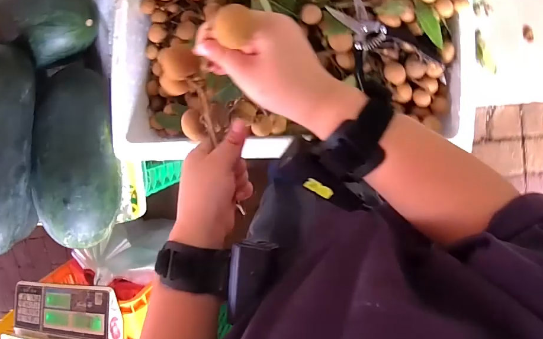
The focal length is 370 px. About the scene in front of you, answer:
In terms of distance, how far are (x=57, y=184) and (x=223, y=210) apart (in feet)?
0.981

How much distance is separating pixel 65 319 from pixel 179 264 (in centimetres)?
50.5

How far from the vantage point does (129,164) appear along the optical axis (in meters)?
0.567

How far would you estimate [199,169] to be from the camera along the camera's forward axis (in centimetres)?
28.6

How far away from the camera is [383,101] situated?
226 mm

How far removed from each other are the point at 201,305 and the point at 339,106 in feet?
0.586

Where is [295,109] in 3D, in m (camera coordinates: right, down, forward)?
(0.015, -0.038, 0.229)

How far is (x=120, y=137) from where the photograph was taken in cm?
54.3

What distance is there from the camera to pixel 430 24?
1.341 ft

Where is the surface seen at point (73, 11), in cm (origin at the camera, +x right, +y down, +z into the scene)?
(-29.7, -23.9, 44.7)

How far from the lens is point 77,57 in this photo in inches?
20.28

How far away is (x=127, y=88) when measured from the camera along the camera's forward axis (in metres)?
0.529

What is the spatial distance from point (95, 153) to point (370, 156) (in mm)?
399

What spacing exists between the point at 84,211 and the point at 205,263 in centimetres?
28.4

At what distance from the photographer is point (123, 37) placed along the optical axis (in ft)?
1.603

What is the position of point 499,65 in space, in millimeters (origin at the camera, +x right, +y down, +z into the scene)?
(596, -293, 802)

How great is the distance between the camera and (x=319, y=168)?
0.880 ft
